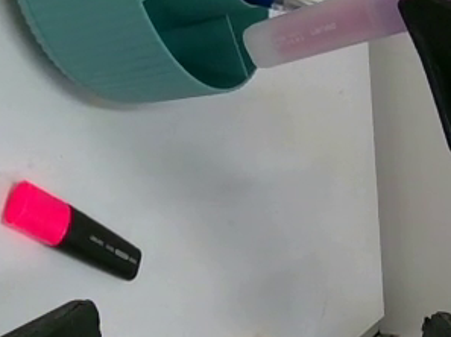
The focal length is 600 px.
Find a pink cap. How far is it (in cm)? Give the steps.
Location: (35, 213)
Opposite edges: (8, 198), (67, 229)
Size in the image = √((67 - 8)² + (229 - 198)²) = 67 px
Real size ≈ 3.6 cm
Depth = focal length · real size / size in the image = 600 · 3.6 / 67 = 32.2 cm
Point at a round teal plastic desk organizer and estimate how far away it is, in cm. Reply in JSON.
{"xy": [131, 3], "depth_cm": 28.4}
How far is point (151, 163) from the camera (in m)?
0.434
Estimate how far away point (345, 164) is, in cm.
78.8
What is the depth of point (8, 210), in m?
0.322
